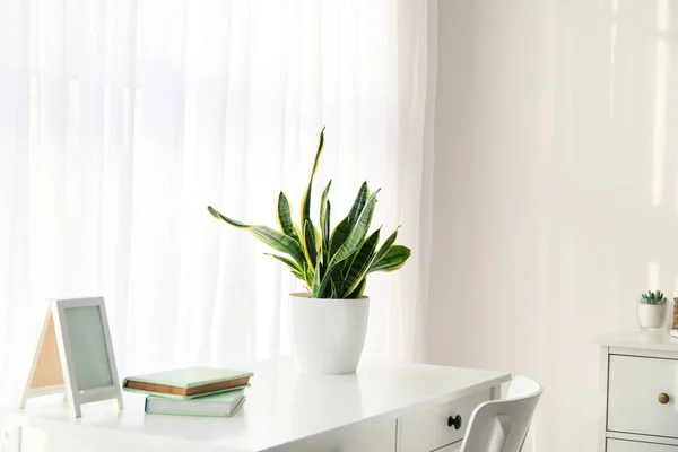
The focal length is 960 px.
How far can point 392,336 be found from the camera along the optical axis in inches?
130

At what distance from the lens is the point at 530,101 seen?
135 inches

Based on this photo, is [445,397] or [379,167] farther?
[379,167]

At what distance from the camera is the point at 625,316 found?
3.23m

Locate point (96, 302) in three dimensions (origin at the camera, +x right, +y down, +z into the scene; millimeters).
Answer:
(-424, 133, 1677)

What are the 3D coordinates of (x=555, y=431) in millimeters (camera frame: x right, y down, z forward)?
(761, 721, 3371)

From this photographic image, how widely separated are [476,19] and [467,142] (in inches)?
17.9

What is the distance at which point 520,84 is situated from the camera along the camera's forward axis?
3.44m

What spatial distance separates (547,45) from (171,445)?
2.41m

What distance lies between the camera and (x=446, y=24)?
3602 mm

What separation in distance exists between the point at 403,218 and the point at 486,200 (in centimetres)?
33

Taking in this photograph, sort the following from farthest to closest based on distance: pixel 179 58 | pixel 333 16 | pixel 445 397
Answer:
pixel 333 16 → pixel 179 58 → pixel 445 397

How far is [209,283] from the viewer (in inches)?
97.1

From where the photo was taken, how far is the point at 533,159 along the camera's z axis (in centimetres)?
341

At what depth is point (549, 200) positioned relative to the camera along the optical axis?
3.37 metres

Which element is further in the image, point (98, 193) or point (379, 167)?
point (379, 167)

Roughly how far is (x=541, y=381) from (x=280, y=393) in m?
1.76

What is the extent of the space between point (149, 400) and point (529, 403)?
0.64 meters

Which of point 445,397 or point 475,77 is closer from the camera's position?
point 445,397

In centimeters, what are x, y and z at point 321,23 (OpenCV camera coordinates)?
(-5, -62, 294)

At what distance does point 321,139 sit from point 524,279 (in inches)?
57.5

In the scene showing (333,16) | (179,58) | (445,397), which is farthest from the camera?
(333,16)

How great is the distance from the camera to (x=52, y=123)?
2027mm
